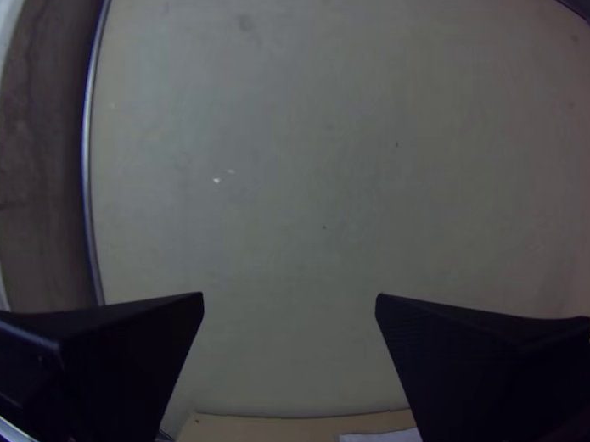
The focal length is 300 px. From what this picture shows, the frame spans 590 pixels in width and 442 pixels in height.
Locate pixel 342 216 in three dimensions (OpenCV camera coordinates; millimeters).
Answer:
(77, -7, 475)

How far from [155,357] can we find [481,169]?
568 millimetres

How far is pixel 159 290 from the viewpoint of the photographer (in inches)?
19.31

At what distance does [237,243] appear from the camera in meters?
0.481

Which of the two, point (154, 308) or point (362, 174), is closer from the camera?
point (154, 308)

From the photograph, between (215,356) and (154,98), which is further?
(215,356)

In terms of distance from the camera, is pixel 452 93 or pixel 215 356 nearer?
pixel 452 93

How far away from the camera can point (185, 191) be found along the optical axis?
0.471 m

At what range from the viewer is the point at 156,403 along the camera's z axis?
6.4 centimetres

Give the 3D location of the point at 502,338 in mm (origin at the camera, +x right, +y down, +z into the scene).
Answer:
(42, 23, 45)

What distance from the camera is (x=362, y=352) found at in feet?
1.646

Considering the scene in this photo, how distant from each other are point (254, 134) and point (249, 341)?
364 mm

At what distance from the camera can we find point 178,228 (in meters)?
0.478

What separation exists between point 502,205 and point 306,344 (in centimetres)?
46.2

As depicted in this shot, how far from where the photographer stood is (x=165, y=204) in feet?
1.553

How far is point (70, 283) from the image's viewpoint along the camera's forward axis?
45.5 centimetres

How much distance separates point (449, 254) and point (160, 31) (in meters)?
0.687

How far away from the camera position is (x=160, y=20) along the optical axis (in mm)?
431

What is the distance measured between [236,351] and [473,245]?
19.15 inches

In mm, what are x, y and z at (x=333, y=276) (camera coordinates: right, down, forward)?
(64, 94, 486)
